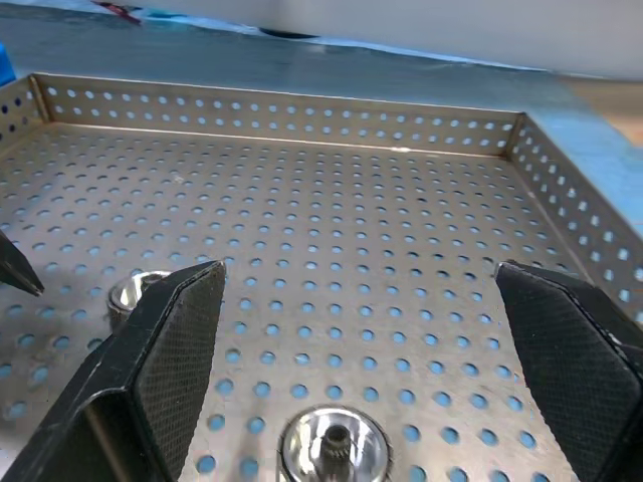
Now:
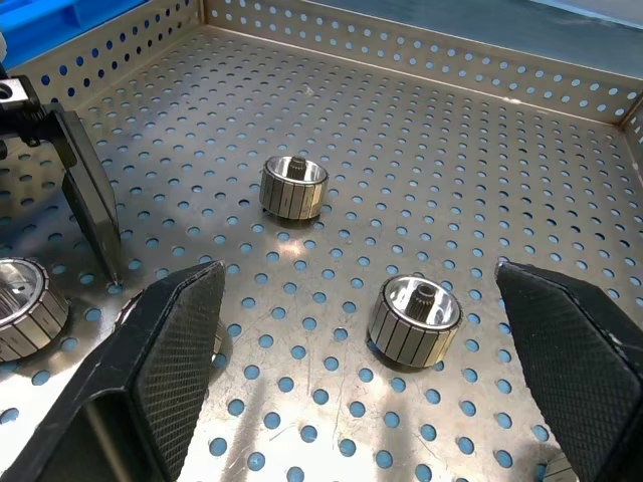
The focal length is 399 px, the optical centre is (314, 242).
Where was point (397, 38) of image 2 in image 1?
[269, 107]
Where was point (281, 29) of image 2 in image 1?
[140, 115]
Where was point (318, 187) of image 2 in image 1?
hidden
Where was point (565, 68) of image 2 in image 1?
[441, 111]
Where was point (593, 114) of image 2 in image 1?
[478, 150]
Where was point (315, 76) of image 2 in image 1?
[186, 160]
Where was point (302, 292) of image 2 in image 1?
hidden
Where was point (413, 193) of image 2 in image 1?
[313, 278]
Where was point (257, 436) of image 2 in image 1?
out of view
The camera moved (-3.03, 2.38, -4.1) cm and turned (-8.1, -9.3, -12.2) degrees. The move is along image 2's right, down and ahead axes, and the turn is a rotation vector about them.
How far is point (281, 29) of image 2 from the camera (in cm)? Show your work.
Same point in image 1: (140, 115)
Lens distortion: small
With the camera's turn undone = (140, 115) rotated by (8.1, 9.3, 12.2) degrees = (240, 30)
Disparity in x = 240 - 281 = -41 px
Pixels from centre = 240 - 314 = -74 px
Depth = (focal length * move right - pixels from centre * move ahead) / disparity = (399 * (-3.03) - (-74) * (-4.1)) / (-41) = (-1208.97 - 303.4) / (-41) = -1512.37 / (-41) = 36.9 cm
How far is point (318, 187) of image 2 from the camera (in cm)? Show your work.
Same point in image 1: hidden, so can't triangulate
Depth ≈ 21.1 cm
